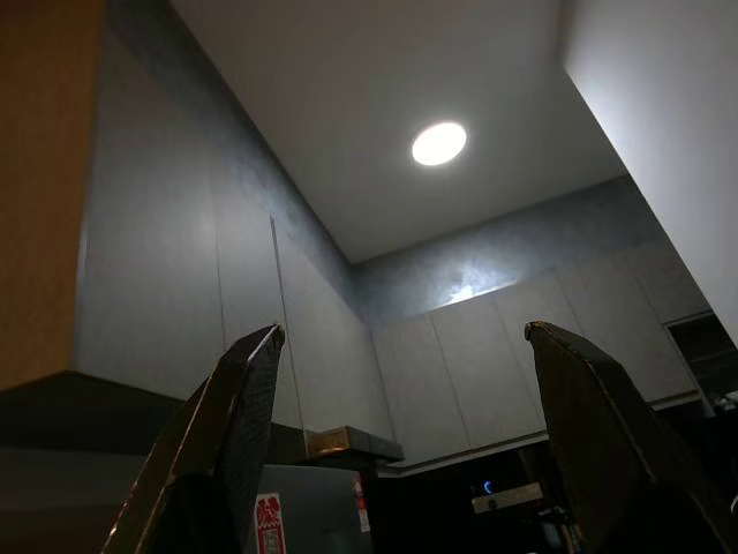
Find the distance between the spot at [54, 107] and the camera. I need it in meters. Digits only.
0.996
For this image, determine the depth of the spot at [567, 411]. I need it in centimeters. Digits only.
9.2
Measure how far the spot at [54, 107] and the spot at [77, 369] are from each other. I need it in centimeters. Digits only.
59.9
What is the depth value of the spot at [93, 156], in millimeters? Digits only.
920
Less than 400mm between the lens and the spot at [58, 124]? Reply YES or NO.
NO
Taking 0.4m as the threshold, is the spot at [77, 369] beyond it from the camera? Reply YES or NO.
YES
